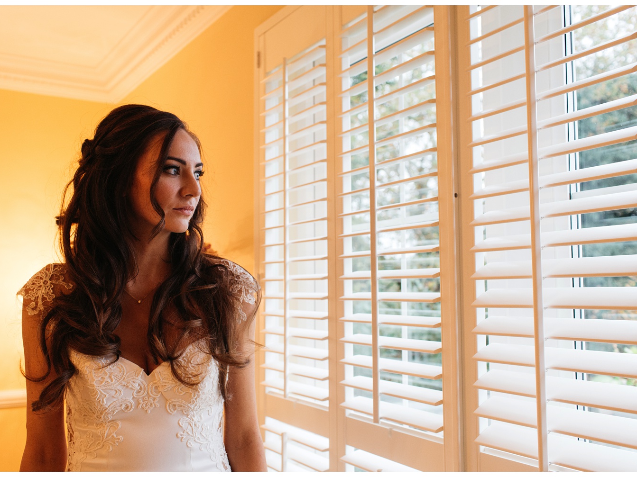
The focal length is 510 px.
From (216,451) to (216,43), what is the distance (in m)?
1.82

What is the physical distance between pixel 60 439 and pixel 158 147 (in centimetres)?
78

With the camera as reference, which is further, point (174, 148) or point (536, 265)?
point (174, 148)

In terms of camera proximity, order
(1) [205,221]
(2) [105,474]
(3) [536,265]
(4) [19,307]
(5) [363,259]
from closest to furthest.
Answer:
(3) [536,265]
(2) [105,474]
(5) [363,259]
(1) [205,221]
(4) [19,307]

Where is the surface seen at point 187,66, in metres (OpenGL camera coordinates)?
(-0.69, 0.90, -2.66)

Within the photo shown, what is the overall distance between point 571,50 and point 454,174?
1.13 ft

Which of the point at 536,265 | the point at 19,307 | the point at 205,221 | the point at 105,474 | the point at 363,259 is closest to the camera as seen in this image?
the point at 536,265

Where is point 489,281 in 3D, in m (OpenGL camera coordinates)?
(0.40, -0.10, -1.20)

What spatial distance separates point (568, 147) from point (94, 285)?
1090mm

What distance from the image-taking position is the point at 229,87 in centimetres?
223

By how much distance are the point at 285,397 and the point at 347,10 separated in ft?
4.04

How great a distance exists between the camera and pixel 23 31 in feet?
9.61

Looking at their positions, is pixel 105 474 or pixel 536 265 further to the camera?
pixel 105 474

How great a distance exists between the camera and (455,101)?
1.19 m

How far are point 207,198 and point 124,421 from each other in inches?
52.9

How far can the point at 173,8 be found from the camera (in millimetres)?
2529

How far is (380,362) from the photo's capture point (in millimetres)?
1319

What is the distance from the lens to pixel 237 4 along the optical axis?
2144 millimetres

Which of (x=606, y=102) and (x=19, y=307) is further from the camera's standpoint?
(x=19, y=307)

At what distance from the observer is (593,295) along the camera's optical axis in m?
0.91

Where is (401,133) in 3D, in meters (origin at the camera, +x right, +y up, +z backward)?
(0.21, 0.26, -1.27)

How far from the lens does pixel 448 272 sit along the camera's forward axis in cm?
117

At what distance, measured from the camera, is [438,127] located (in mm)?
1205
